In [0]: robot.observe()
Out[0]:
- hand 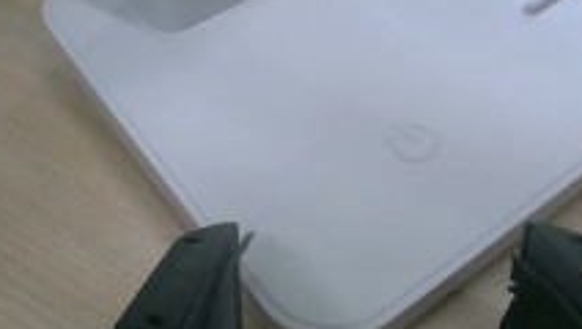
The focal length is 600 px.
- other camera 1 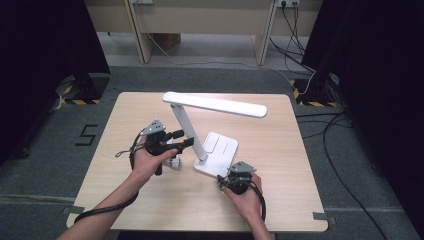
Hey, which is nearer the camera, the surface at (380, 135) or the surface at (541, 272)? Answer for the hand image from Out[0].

surface at (541, 272)

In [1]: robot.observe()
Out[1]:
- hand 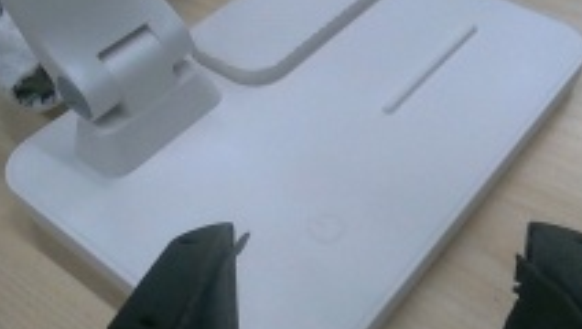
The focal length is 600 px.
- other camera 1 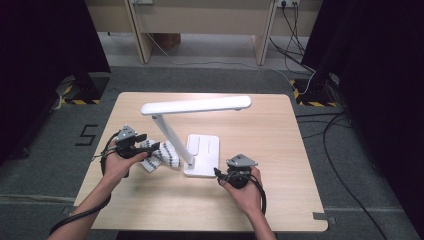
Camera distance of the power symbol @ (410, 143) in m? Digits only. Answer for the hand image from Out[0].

0.124

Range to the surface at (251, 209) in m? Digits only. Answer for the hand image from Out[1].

0.168

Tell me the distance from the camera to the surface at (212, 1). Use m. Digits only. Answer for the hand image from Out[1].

0.275

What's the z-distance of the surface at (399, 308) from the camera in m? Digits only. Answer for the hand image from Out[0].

0.104

